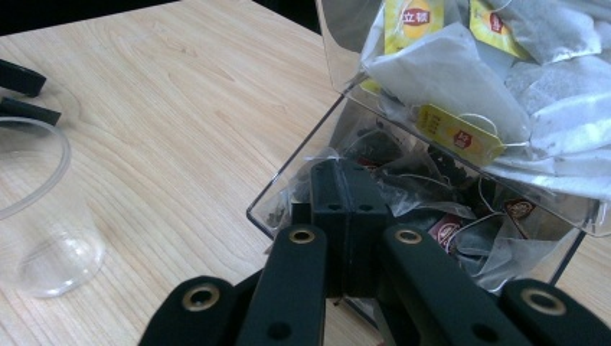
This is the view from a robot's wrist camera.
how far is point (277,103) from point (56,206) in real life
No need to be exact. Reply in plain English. A straight line from point (56,206) to point (277,103) would be 23 centimetres long.
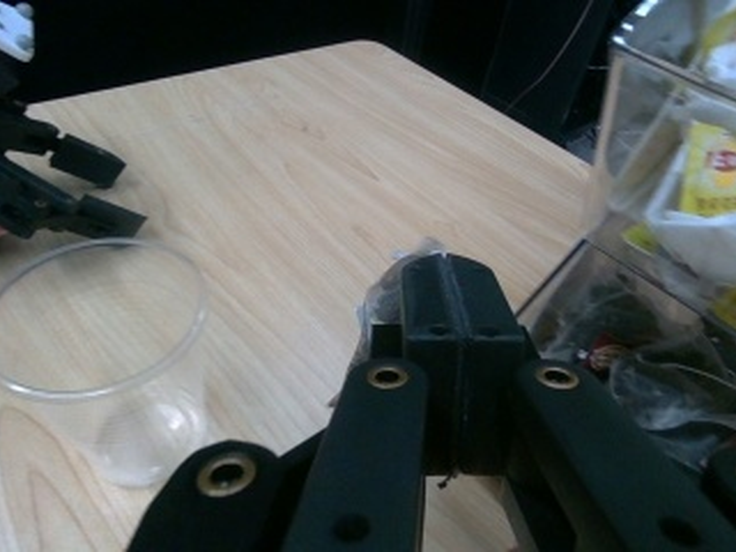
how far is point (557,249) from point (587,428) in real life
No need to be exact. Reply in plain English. A straight line from point (587,428) to point (557,249) would be 33 centimetres long.
